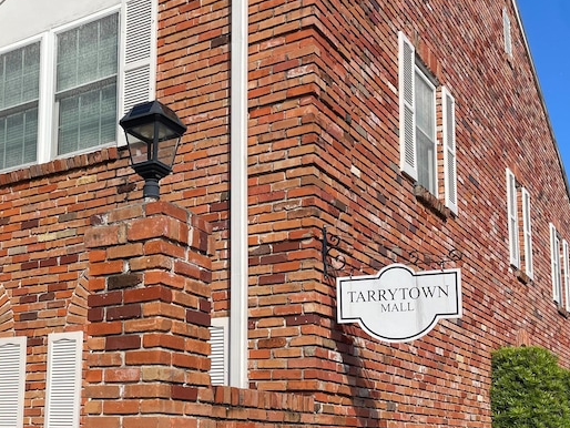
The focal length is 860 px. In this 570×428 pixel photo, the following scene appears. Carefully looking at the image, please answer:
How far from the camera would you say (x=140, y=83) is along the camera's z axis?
26.0ft

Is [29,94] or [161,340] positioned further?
[29,94]

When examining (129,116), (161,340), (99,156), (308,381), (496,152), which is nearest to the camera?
(161,340)

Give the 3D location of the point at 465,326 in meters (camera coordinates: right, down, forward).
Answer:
(2.06, 1.29, 9.77)

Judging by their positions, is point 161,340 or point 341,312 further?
point 341,312

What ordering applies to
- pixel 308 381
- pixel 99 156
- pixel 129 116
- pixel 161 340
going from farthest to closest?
pixel 99 156 > pixel 308 381 > pixel 129 116 > pixel 161 340

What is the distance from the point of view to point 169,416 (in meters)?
4.45

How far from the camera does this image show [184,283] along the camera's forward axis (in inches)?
187

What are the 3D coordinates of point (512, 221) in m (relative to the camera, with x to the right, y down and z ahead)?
(3.42, 0.11, 12.85)

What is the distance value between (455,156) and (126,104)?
408cm

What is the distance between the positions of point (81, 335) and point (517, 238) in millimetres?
7638

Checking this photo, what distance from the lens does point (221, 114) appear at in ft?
23.8

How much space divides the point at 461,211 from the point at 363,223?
3024 mm

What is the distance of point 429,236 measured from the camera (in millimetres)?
9038

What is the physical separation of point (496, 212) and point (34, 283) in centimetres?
641

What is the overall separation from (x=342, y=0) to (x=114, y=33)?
2.29 meters

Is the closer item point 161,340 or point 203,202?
point 161,340

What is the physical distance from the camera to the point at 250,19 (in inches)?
288

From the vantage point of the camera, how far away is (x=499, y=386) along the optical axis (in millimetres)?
10544

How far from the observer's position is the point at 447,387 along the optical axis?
8.99m

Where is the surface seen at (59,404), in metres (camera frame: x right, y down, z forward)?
(-1.98, 1.67, 7.50)

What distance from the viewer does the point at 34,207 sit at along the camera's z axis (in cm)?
834

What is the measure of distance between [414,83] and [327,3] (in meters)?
2.17
